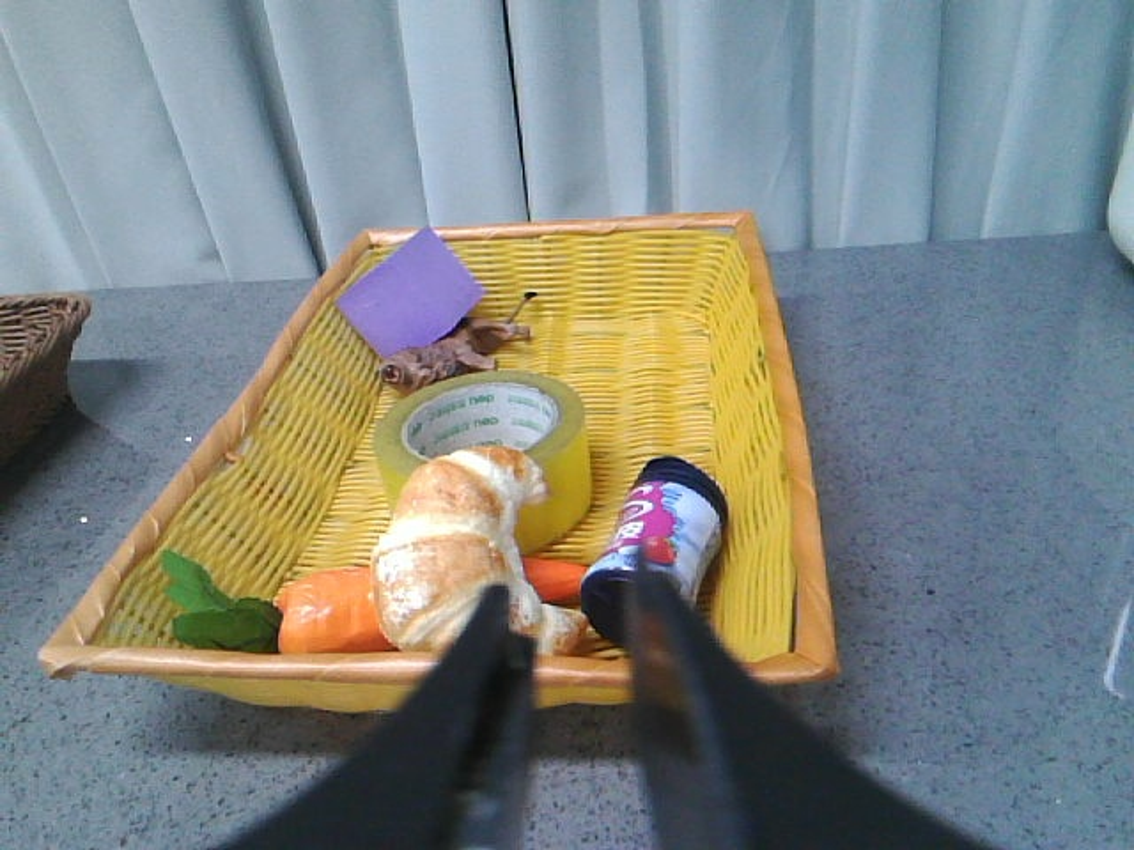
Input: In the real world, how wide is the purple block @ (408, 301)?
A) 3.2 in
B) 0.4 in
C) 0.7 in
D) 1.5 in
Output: A
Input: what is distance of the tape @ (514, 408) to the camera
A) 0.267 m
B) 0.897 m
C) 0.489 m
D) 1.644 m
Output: C
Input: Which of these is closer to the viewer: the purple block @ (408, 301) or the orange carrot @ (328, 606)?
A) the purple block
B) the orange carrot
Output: B
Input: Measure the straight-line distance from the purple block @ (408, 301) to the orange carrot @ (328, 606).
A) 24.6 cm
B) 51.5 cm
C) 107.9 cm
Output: A
